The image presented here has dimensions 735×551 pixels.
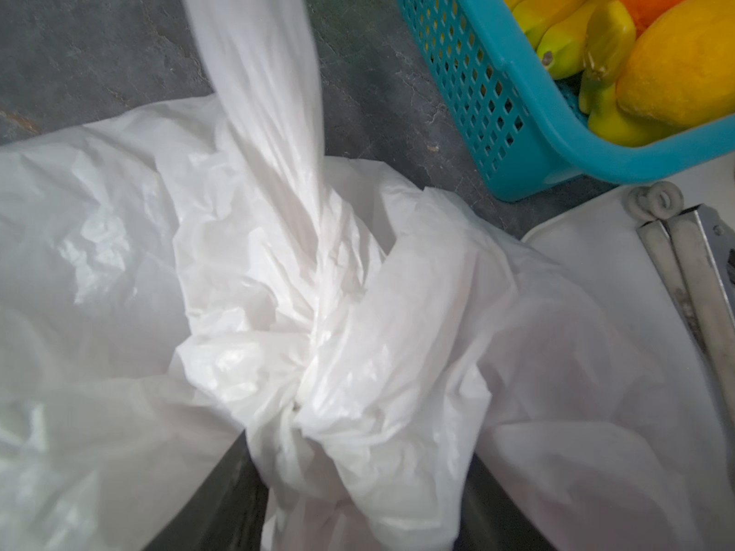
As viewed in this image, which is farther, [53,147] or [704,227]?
[704,227]

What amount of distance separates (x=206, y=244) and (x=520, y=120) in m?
0.159

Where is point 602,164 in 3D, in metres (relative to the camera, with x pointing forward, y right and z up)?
(0.119, 0.087, 0.039)

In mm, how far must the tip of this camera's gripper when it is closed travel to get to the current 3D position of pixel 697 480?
231

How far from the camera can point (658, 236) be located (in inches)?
8.46

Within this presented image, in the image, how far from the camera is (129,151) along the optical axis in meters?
0.087

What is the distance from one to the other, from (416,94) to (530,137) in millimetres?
123

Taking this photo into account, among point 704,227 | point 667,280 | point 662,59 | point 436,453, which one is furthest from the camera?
point 667,280

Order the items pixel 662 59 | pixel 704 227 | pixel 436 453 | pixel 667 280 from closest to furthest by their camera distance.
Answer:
1. pixel 436 453
2. pixel 662 59
3. pixel 704 227
4. pixel 667 280

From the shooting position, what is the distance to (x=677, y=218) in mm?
203

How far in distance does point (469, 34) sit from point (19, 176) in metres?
0.197

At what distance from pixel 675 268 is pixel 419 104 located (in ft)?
0.663

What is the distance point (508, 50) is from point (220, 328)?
0.479ft

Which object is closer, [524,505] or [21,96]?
[524,505]

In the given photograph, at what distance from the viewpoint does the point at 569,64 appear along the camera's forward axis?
0.678 ft

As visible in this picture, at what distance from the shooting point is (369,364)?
7.1cm

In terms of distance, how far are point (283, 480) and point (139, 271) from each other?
0.217 feet

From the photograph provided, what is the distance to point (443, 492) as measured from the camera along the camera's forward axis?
6.9cm

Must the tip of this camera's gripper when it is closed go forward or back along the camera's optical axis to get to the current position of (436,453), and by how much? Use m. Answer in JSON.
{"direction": "back", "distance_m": 0.023}

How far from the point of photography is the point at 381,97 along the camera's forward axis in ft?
0.789

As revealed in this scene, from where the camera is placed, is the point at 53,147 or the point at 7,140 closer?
the point at 53,147

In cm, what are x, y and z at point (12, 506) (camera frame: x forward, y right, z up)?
(6.6, -7.8, -4.8)

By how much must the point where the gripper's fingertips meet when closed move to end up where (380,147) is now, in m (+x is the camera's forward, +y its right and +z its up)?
(0.135, 0.015, 0.138)

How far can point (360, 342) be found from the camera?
72 millimetres

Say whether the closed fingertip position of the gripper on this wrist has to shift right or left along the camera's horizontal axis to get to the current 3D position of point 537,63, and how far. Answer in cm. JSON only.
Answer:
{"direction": "right", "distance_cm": 7.4}

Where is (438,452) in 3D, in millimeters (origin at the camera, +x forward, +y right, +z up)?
(73, 16, -38)

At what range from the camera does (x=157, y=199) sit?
85mm
